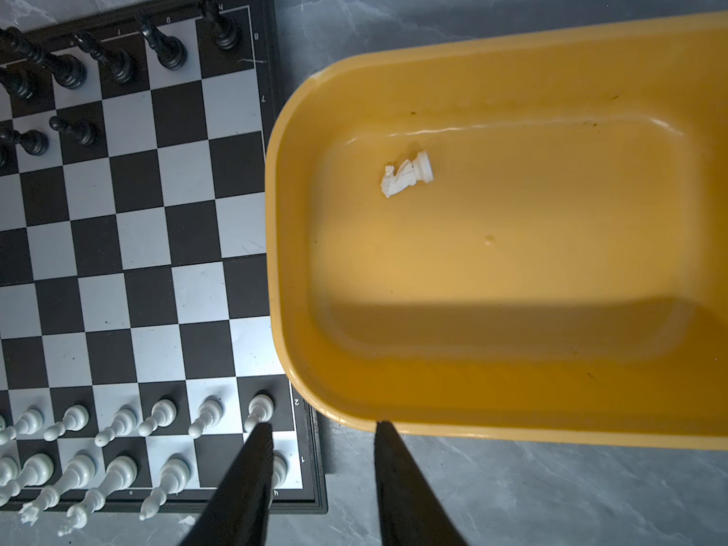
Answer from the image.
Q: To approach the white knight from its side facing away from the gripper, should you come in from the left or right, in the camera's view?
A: right
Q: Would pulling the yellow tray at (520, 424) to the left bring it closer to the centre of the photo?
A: yes
